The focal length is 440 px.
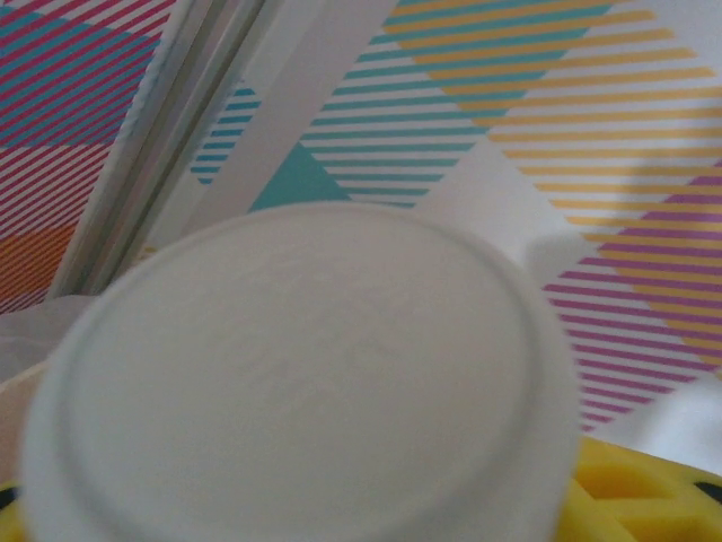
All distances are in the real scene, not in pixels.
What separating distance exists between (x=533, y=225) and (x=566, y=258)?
2.6 centimetres

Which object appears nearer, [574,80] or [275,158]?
[574,80]

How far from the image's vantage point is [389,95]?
0.868ft

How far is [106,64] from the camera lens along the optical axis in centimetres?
26.0

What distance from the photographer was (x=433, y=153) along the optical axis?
0.263m

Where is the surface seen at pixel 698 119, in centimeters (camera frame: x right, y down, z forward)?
(16.1, -7.2, 20.5)

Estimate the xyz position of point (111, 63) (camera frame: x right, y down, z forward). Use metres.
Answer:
(-0.145, -0.125, 0.262)

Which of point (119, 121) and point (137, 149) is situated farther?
point (137, 149)

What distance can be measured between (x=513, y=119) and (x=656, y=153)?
0.071m

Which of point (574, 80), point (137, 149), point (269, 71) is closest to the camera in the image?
point (574, 80)

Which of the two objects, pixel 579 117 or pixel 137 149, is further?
pixel 137 149

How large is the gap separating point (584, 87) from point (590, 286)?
0.344 feet

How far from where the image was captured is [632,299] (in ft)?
0.783

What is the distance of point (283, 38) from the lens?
11.14 inches

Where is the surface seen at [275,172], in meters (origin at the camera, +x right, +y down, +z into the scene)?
(-0.056, -0.071, 0.315)

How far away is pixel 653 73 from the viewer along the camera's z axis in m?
0.207

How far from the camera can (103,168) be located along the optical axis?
12.92 inches

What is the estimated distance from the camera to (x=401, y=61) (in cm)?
25.6

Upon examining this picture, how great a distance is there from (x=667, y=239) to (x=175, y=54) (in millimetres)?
306

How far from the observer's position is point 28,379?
0.144 m

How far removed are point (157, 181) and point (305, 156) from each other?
12.9cm

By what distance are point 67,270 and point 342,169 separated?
0.913 ft

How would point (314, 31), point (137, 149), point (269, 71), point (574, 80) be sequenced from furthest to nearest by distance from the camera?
point (137, 149)
point (269, 71)
point (314, 31)
point (574, 80)
